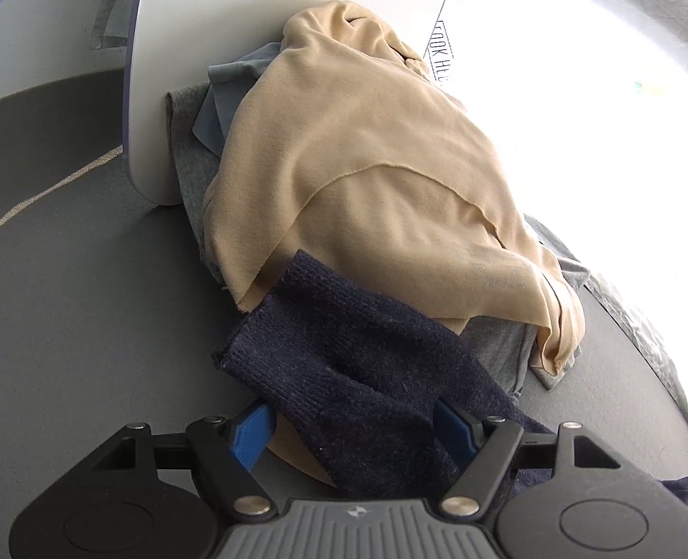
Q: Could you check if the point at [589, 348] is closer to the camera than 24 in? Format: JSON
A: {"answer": true}
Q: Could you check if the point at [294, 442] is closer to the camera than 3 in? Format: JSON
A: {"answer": false}
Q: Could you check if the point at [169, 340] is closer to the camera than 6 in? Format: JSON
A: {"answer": false}
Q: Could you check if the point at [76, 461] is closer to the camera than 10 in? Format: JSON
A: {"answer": true}
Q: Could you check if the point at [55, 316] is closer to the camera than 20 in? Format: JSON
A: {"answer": true}
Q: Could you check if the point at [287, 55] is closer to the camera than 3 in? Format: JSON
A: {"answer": false}
